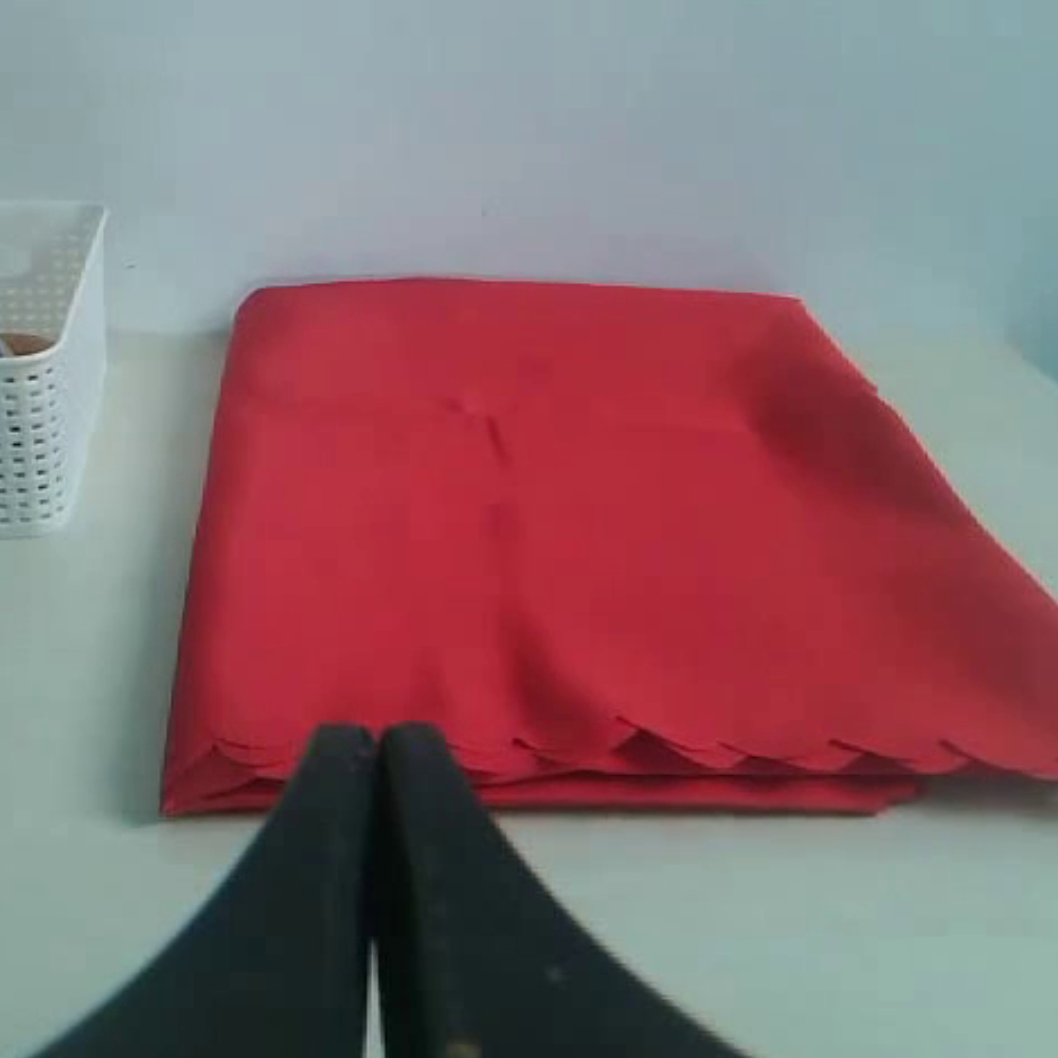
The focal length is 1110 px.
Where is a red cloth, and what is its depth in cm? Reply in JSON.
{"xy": [615, 534], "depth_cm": 47.9}
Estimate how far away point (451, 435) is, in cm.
54.8
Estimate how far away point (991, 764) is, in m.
0.359
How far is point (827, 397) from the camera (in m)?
0.563
